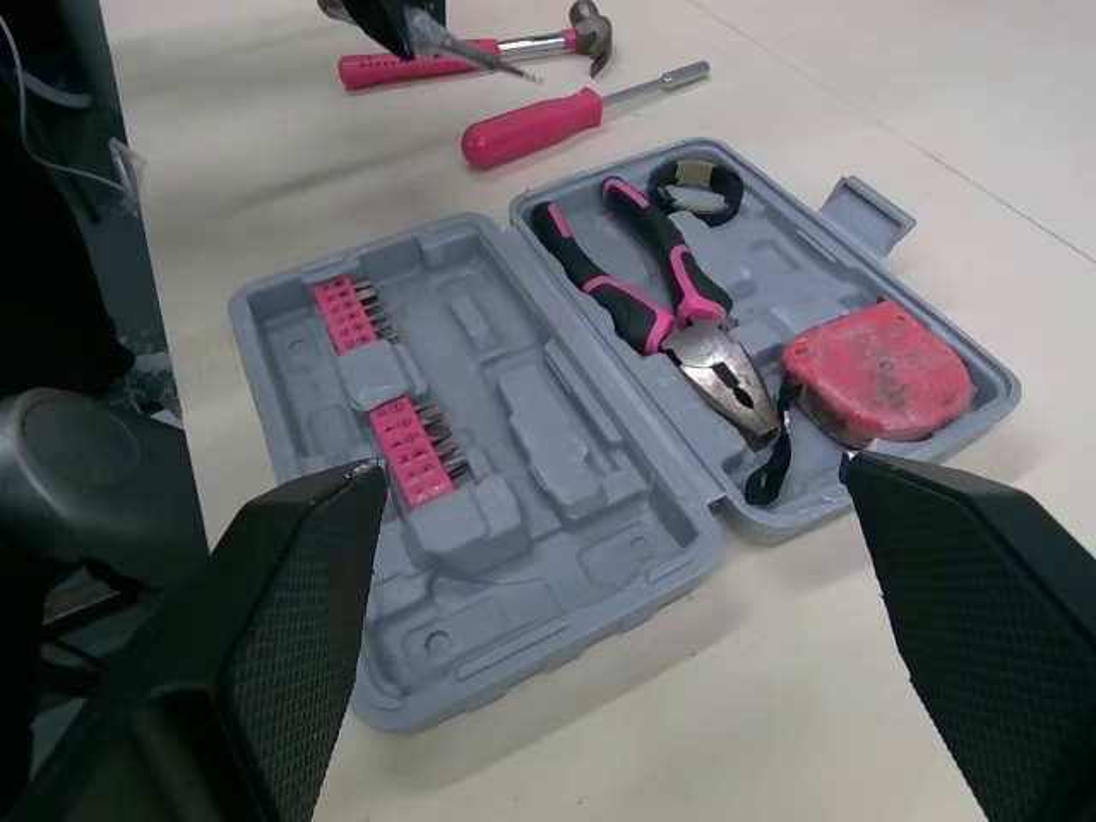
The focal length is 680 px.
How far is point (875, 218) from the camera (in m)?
0.286
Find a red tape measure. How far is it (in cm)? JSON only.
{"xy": [875, 369], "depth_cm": 24.4}
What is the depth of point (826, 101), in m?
0.423
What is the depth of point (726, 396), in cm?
24.5
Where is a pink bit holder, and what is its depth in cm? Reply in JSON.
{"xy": [403, 437], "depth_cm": 24.1}
